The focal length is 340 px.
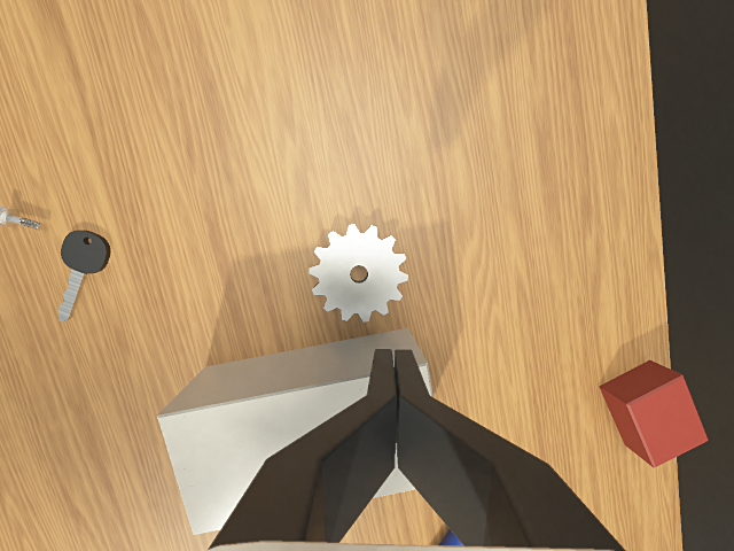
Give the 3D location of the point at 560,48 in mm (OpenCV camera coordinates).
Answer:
(101, -118, 179)

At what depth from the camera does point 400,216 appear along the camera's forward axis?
18.7cm

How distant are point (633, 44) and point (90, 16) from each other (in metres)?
0.274

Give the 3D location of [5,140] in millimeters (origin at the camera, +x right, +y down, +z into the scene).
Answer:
(-180, -67, 171)

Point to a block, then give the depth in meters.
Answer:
[265, 417], 0.146 meters

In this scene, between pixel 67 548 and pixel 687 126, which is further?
pixel 687 126

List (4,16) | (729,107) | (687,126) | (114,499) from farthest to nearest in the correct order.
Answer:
1. (687,126)
2. (729,107)
3. (114,499)
4. (4,16)

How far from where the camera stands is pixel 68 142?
0.172m

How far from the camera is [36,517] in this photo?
0.661ft

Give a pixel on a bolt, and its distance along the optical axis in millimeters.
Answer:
(14, 218), 170 millimeters

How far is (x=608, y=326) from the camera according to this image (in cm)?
20.4

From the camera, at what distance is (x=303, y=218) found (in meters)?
0.184

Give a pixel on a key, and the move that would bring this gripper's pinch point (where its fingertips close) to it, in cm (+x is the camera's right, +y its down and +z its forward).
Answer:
(80, 265), offset (-15.7, -4.0, 6.5)

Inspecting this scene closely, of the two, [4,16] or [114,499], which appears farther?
[114,499]

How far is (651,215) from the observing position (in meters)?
0.195

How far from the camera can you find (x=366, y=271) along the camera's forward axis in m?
0.191

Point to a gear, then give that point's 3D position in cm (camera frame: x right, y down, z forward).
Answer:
[350,257], at (-0.9, -0.9, 18.1)

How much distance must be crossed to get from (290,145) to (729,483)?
2.701 feet

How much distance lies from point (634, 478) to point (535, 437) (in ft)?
0.246

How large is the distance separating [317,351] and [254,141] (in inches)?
4.51

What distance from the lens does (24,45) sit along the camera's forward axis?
16.5 cm
